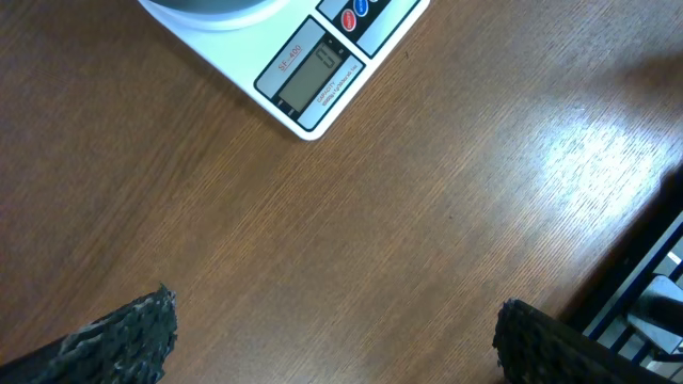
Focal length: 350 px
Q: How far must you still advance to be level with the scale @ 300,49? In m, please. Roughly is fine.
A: Approx. 0.21 m
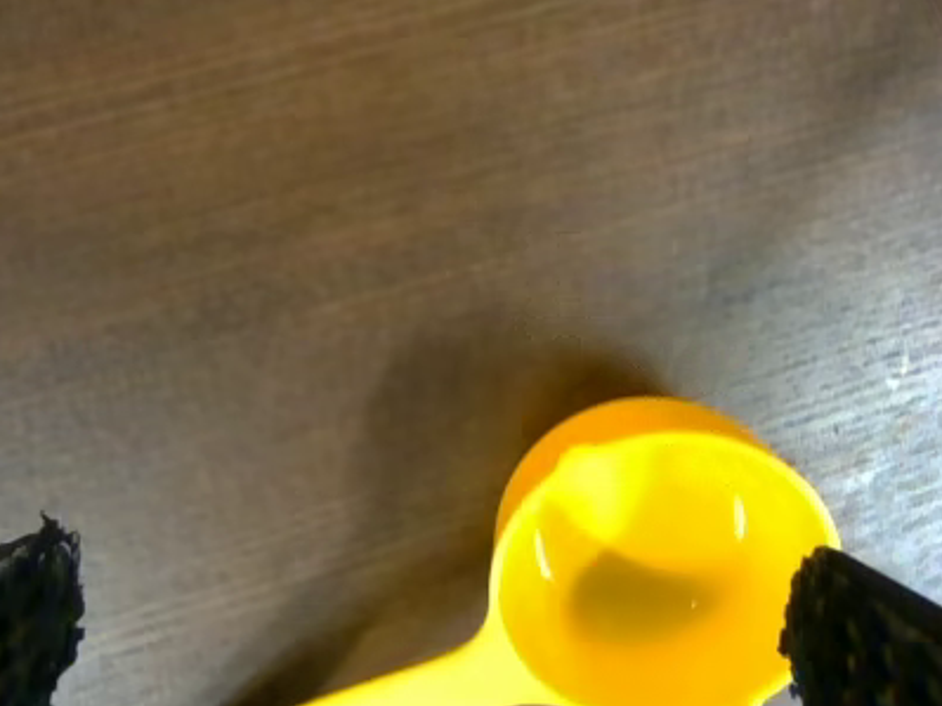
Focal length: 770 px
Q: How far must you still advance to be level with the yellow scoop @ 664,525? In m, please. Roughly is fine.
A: Approx. 0.06 m
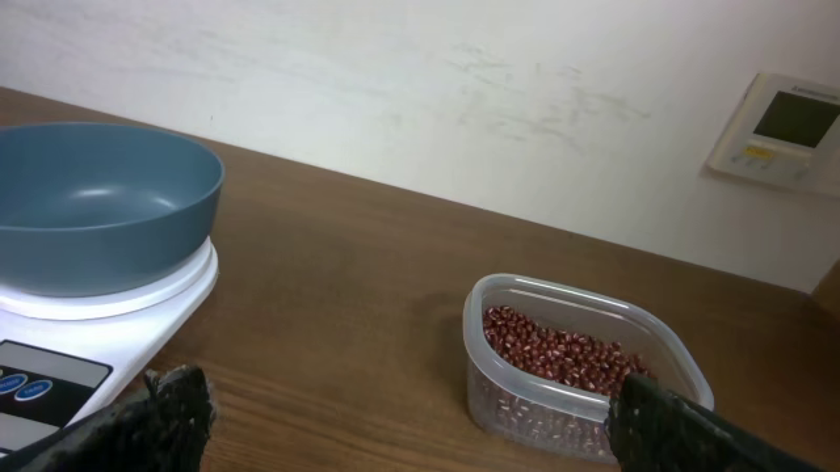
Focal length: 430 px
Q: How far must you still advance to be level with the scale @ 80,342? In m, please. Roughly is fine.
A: Approx. 0.14 m
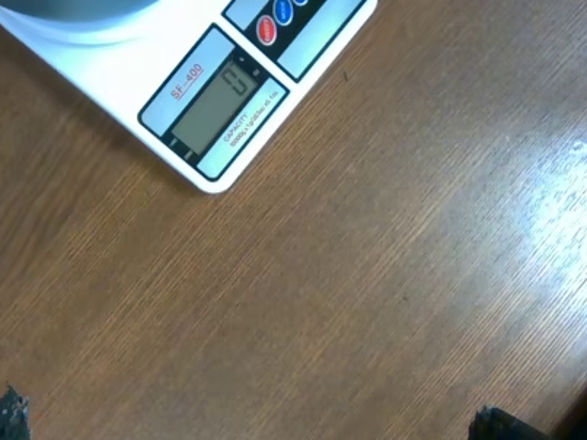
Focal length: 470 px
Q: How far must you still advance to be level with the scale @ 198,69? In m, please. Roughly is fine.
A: Approx. 0.21 m
